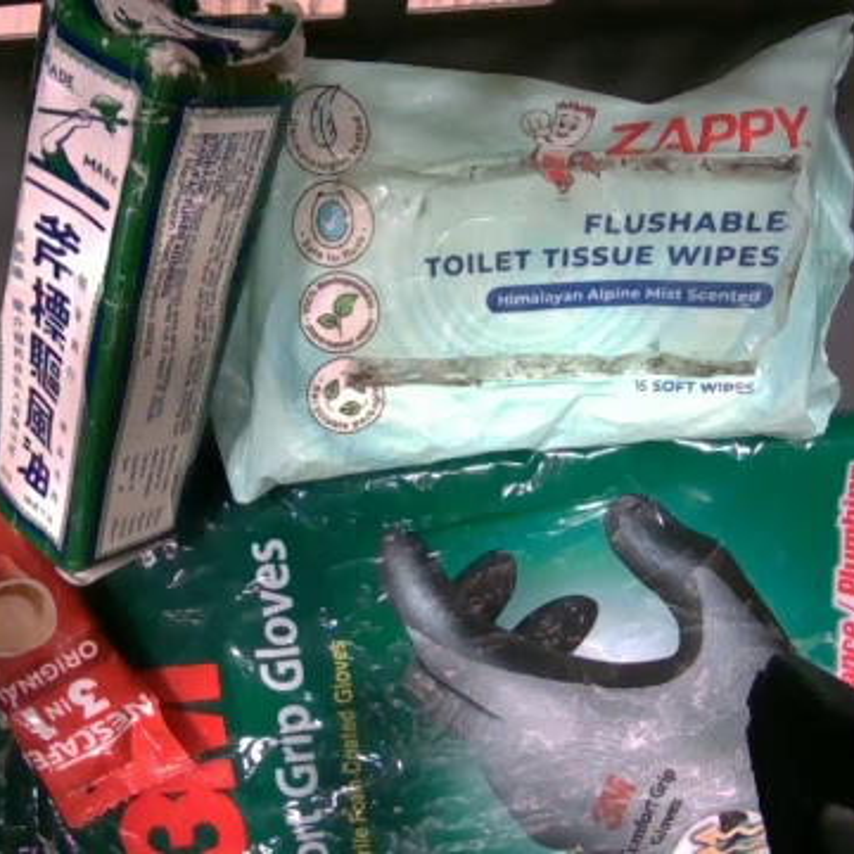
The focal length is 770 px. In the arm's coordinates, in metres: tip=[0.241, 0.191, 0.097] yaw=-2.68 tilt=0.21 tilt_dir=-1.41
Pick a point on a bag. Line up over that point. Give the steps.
Bag: at (553, 252)
Where the gripper would land: (332, 499)
Offset right in the picture ~ 0.040 m
Offset up in the picture ~ 0.053 m
Picture right, in the arm's axes = (cos(yaw), sin(yaw)) = (cos(-2.68), sin(-2.68)) = (-0.895, -0.445)
Picture up, in the arm's axes = (-sin(yaw), cos(yaw)) = (0.445, -0.895)
Move = offset right * picture right + offset up * picture up = 0.040 * (-0.895, -0.445) + 0.053 * (0.445, -0.895) = (-0.012, -0.065) m
Goal = tip + move = (0.241, 0.191) + (-0.012, -0.065) = (0.229, 0.126) m
Distance to move = sqrt((-0.012)**2 + (-0.065)**2) = 0.066 m
Lined up to begin with (within 0.02 m)? 0.066 >= 0.02, so no
